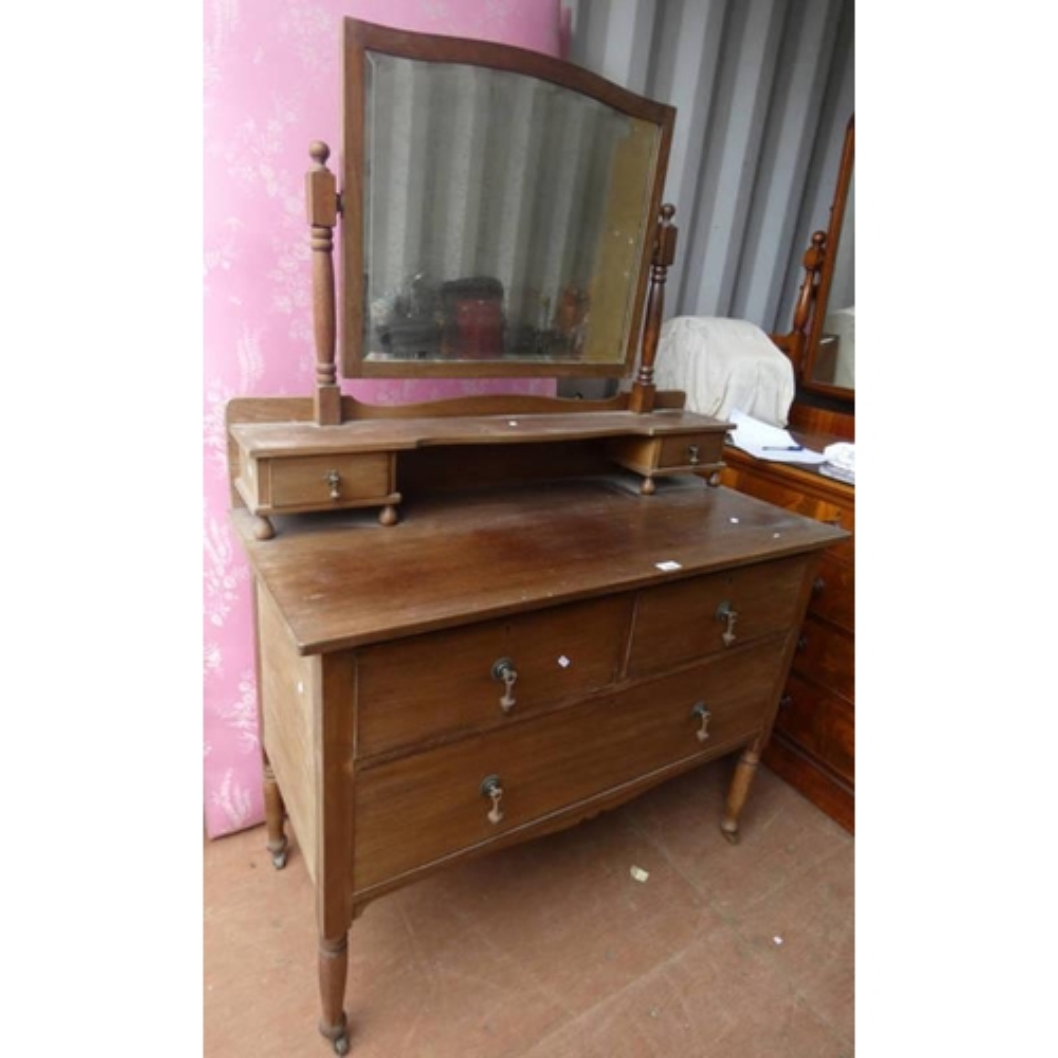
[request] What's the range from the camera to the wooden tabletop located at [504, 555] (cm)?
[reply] 137 centimeters
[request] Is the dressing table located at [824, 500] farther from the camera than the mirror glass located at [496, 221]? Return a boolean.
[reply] true
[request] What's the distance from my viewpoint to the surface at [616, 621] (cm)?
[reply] 139 centimeters
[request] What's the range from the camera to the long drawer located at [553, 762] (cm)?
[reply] 143 centimeters
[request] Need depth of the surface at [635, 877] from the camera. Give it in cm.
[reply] 180 centimeters
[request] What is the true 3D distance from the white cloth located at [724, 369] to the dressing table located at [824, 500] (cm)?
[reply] 39 centimeters
